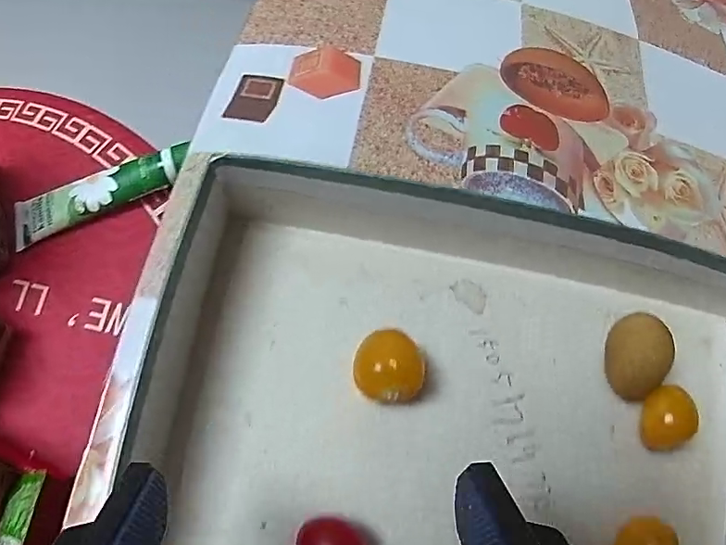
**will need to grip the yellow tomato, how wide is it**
approx. 2.3 centimeters

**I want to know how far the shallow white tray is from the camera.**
approx. 18.2 centimeters

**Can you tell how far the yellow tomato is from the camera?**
approx. 16.9 centimeters

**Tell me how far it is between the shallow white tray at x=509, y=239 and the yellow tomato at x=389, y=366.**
approx. 6.1 centimeters

